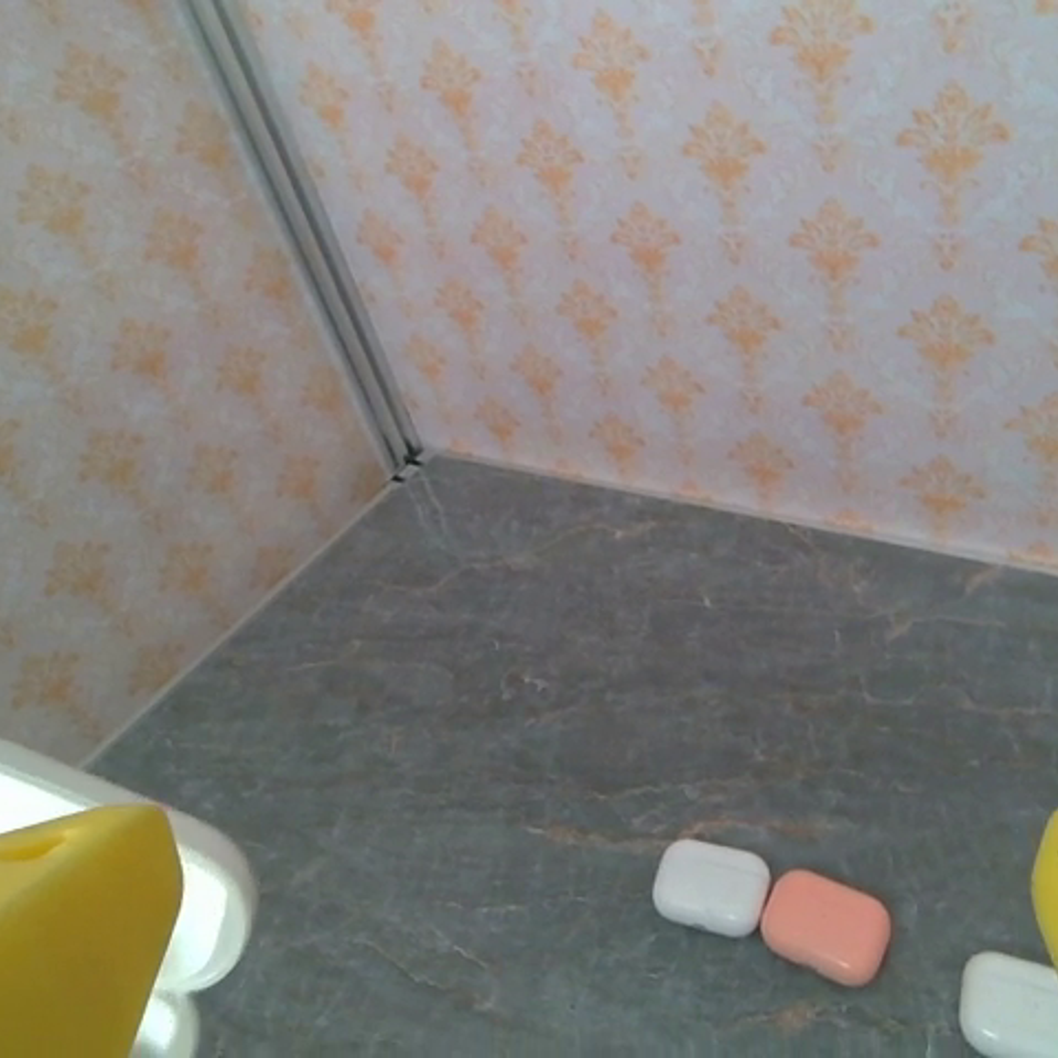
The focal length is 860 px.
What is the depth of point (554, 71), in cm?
59.3
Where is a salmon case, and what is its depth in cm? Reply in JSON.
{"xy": [825, 926], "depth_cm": 42.2}
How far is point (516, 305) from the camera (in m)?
0.748
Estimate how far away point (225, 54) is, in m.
0.711
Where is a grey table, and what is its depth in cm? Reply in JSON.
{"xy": [616, 662], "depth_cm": 61.8}
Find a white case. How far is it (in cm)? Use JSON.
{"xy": [710, 884], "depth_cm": 45.3}
